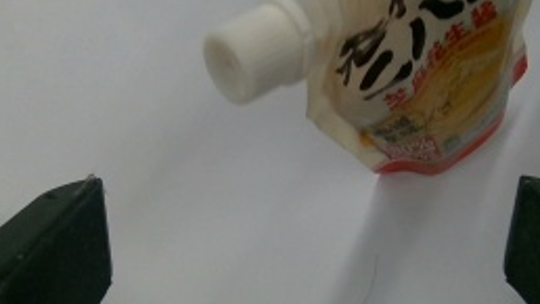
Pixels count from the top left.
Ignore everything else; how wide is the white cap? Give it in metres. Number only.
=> 0.016
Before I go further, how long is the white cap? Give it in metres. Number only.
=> 0.023
